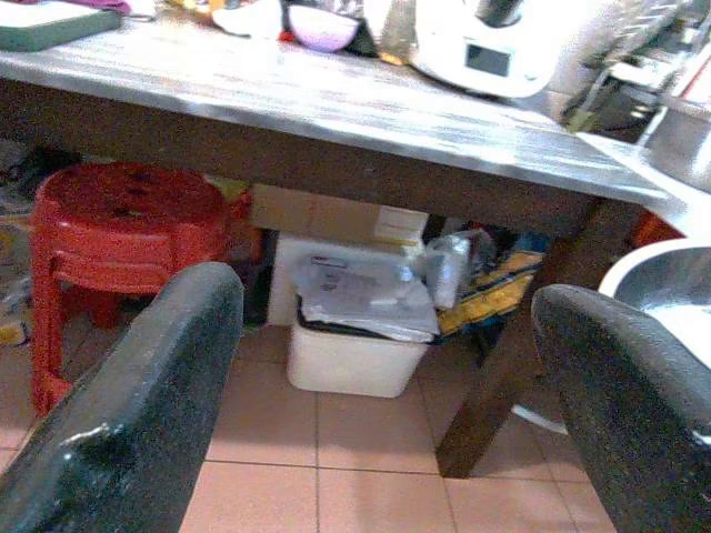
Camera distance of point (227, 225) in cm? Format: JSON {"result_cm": 82.8}
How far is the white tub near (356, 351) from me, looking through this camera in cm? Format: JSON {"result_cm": 98.2}
